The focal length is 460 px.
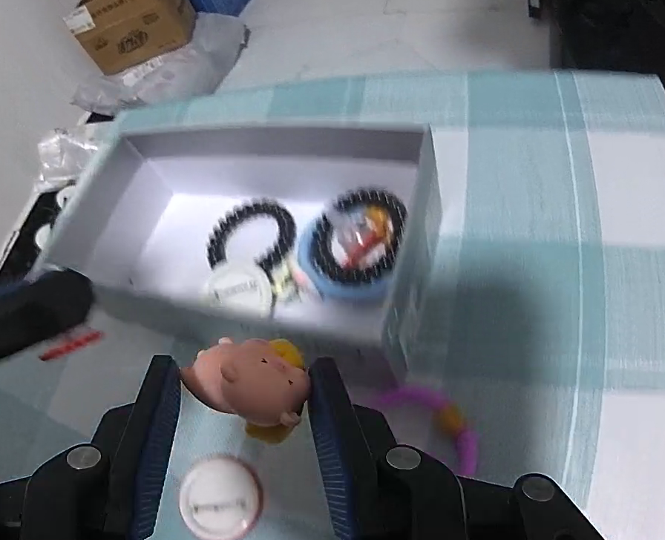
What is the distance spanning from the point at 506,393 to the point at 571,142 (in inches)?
5.69

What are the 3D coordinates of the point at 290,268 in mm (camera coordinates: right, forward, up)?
(-21, 227, 1)

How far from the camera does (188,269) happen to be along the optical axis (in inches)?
10.13

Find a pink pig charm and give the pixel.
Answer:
(246, 382)

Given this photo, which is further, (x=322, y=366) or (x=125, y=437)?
(x=322, y=366)

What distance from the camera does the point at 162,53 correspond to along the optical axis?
98.4 cm

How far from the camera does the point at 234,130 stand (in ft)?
0.718

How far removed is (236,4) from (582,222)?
51.87 inches

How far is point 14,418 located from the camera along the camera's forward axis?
232mm

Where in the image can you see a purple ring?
[430, 401]

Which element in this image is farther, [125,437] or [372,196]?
[372,196]

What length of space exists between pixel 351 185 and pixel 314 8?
1.143 m

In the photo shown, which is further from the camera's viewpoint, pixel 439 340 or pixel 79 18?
pixel 79 18

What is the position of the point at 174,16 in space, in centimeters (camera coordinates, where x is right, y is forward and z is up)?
(-35.1, 91.5, 60.3)

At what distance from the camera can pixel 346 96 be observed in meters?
0.297

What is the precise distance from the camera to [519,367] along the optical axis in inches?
7.22

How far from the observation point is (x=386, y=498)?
0.075 m

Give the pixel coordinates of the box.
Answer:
(413, 317)

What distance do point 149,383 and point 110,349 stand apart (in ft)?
0.560

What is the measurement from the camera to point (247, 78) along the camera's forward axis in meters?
1.045
